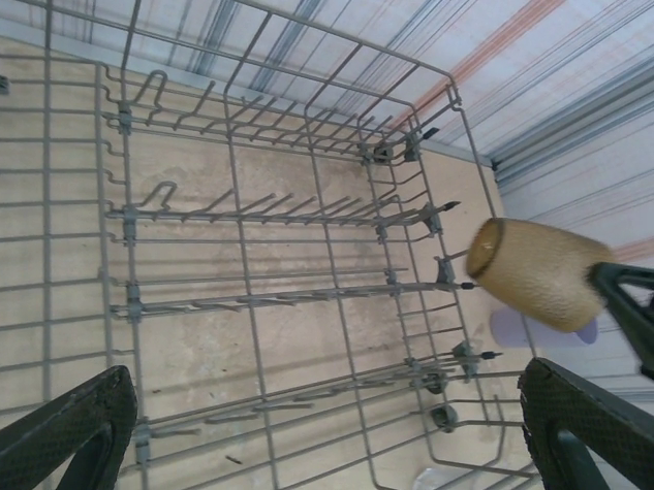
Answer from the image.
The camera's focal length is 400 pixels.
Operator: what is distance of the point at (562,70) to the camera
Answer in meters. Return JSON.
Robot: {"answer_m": 0.629}
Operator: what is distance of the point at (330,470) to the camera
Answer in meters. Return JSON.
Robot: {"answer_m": 0.421}
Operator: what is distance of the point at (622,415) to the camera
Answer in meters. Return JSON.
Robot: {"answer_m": 0.065}
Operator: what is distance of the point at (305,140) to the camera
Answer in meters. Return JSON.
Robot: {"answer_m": 0.561}
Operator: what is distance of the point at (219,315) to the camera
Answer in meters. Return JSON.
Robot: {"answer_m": 0.416}
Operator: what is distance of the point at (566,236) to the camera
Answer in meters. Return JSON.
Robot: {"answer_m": 0.283}
